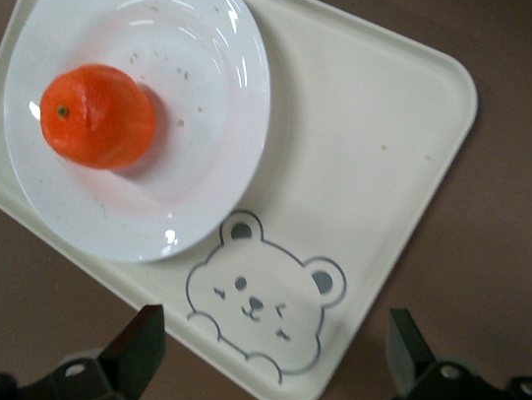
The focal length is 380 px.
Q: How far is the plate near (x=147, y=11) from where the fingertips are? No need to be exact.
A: 26cm
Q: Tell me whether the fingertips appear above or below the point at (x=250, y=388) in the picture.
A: above
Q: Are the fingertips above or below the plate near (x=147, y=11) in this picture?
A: below
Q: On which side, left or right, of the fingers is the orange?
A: left
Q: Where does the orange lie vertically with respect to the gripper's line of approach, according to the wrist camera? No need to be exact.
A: 9cm up
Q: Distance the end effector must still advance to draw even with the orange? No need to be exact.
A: 10cm
